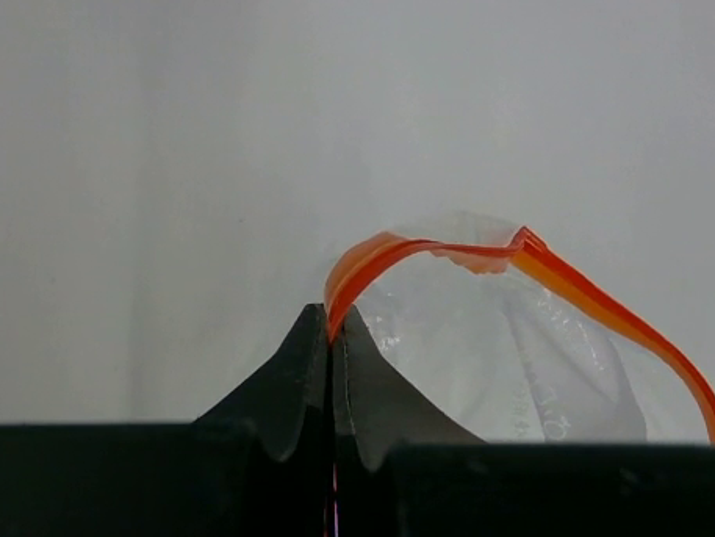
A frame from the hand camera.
**What's the camera depth reading for the surface at column 240, row 473?
a. 56 mm
b. 39 mm**
b. 39 mm

**please estimate depth for the surface at column 667, row 317
a. 414 mm
b. 838 mm**
a. 414 mm

**Camera-to-surface at column 712, row 213 range?
a. 297 mm
b. 431 mm**
b. 431 mm

**The surface at column 634, row 403 — depth?
a. 728 mm
b. 403 mm**
b. 403 mm

**Give me the range from the camera to the surface at column 698, row 162.
a. 440 mm
b. 712 mm
c. 272 mm
d. 1153 mm**
a. 440 mm

